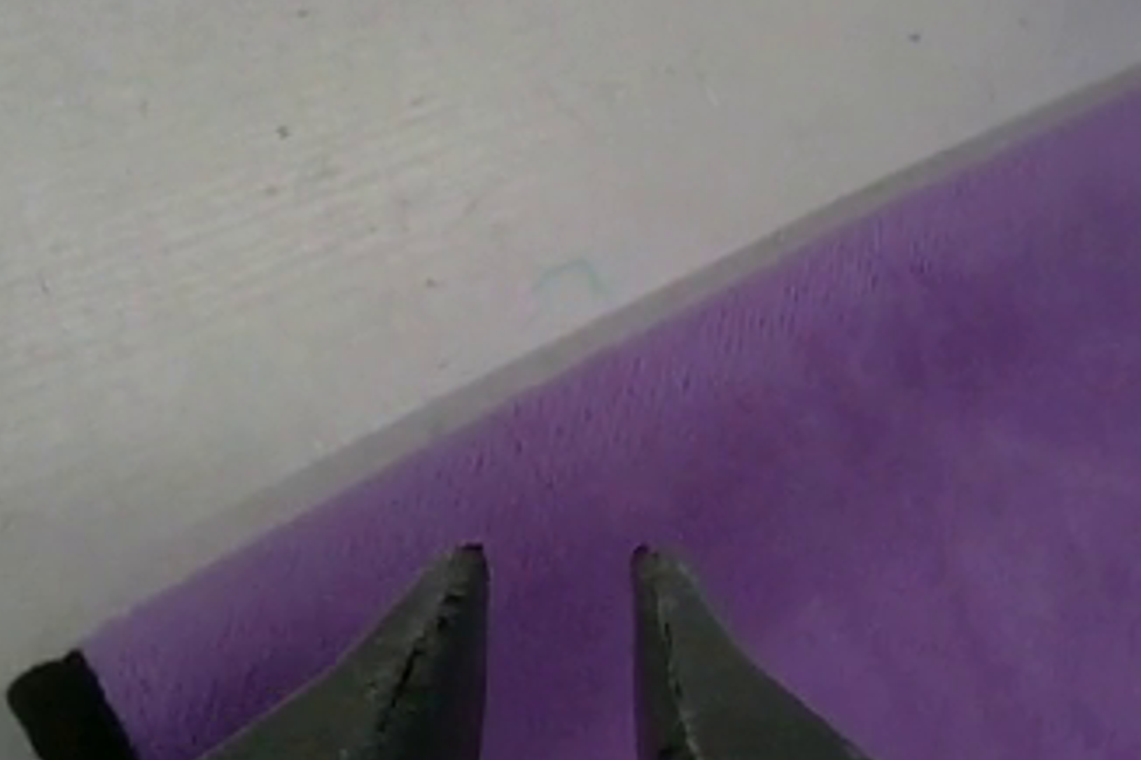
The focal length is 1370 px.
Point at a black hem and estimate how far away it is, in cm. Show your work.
Pixel: (61, 705)
Opposite edges: (38, 758), (117, 718)
Apparent span = sqrt((117 - 38)**2 + (758 - 718)**2) = 89 px
Physical span ~ 1.2 cm
Depth = focal length * physical span / apparent span = 1370 * 1.2 / 89 = 18.5 cm
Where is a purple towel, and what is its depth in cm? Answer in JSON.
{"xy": [1048, 467], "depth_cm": 27.1}
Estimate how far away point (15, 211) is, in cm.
19.9
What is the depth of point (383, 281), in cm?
22.3
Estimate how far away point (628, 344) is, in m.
0.226
